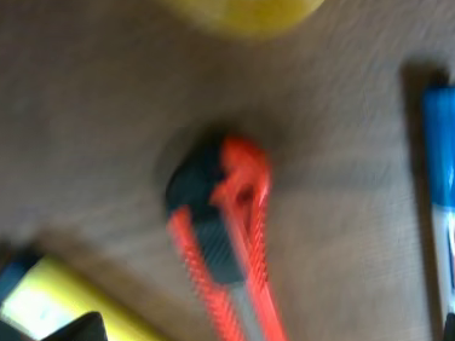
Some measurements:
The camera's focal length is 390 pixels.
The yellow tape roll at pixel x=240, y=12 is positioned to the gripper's left.
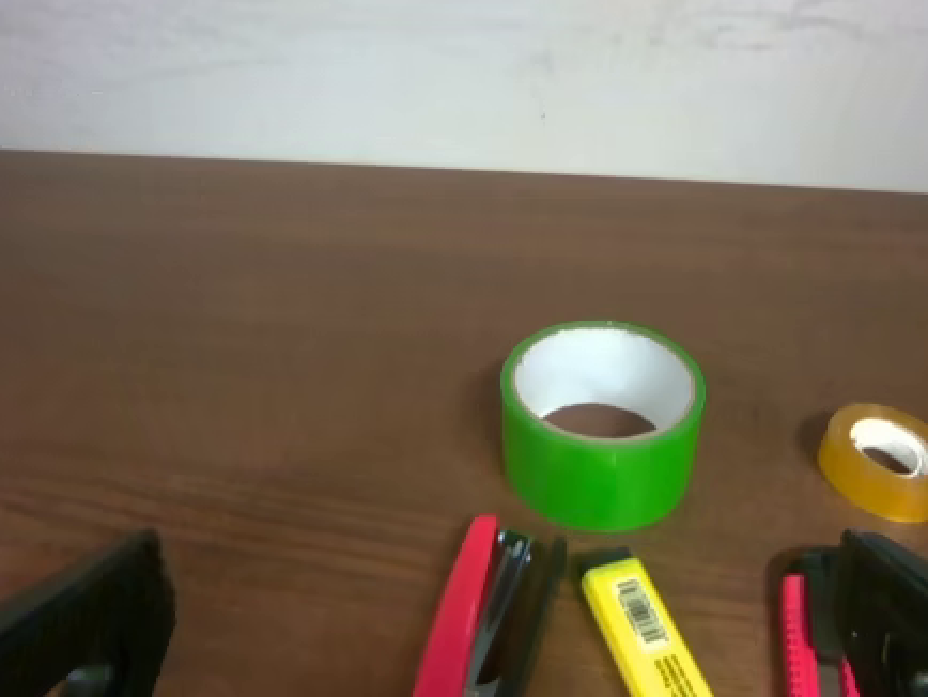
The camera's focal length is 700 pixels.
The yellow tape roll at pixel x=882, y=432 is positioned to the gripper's right.
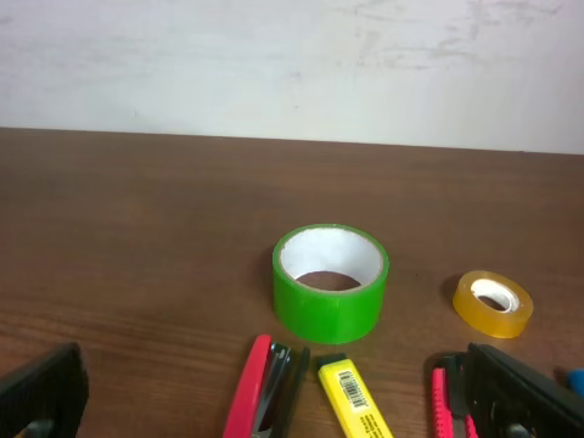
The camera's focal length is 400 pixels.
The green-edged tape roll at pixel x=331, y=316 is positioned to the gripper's right.
